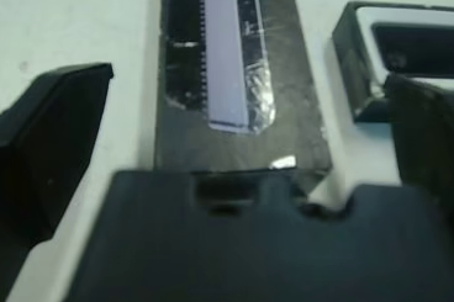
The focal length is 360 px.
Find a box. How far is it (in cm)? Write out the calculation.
Position in the image: (237, 101)
Endpoints: (160, 58), (309, 65)
Size in pixels = sqrt((309 - 160)^2 + (65 - 58)^2) = 149 px
True size: about 5.4 cm
Distance = focal length * true size / size in pixels = 360 * 5.4 / 149 = 13.0 cm
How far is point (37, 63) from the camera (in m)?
0.155
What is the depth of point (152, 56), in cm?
16.4
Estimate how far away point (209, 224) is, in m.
0.051
